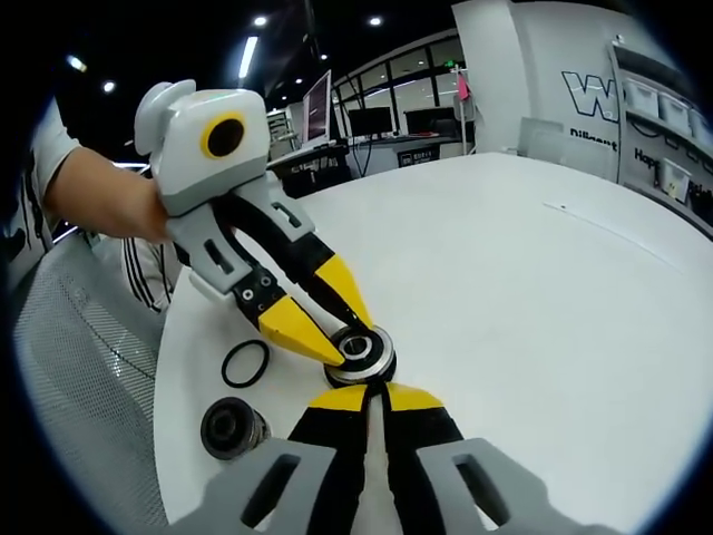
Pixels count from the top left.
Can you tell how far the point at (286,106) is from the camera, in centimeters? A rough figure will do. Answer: Somewhere near 383cm.
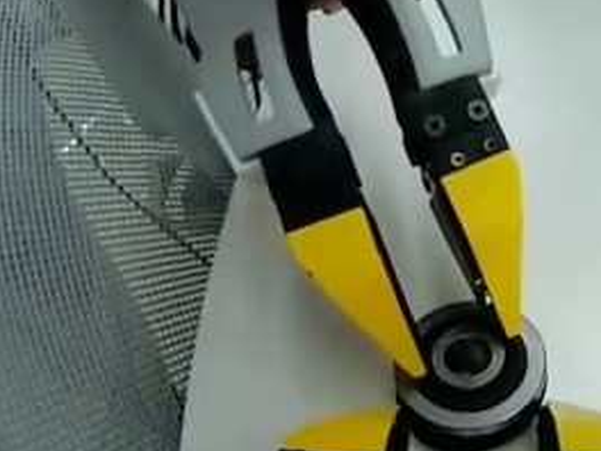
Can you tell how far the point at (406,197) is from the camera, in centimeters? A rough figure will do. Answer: Somewhere near 21cm.
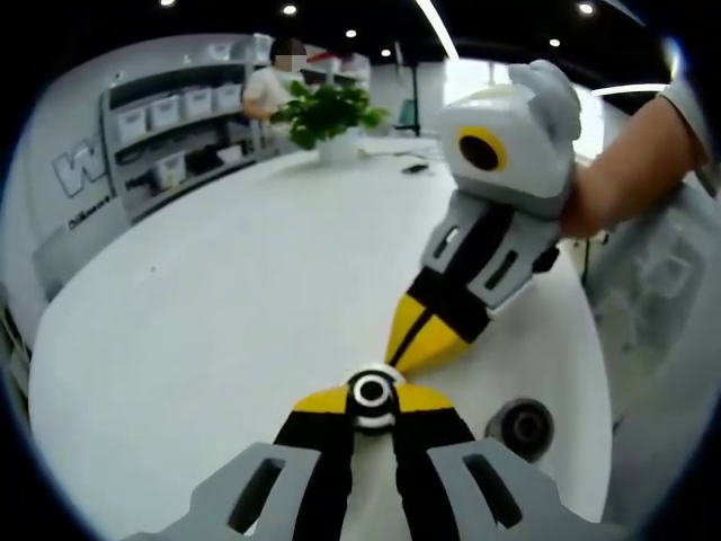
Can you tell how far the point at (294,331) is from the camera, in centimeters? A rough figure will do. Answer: Somewhere near 18cm.
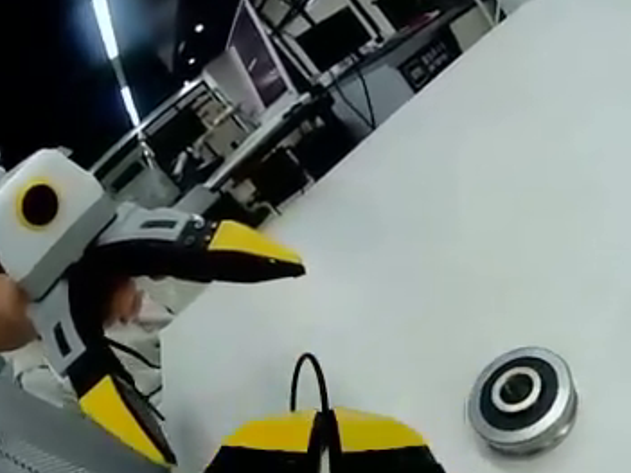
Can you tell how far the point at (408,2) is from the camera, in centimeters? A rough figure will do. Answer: Somewhere near 266cm.
